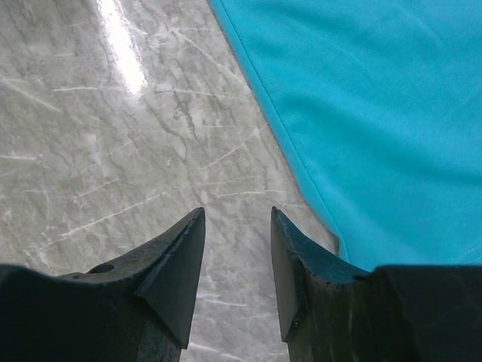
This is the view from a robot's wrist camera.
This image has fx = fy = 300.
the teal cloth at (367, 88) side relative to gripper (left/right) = right
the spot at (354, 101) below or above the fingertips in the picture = above
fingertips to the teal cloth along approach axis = 0.099 metres
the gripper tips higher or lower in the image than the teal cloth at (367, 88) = lower
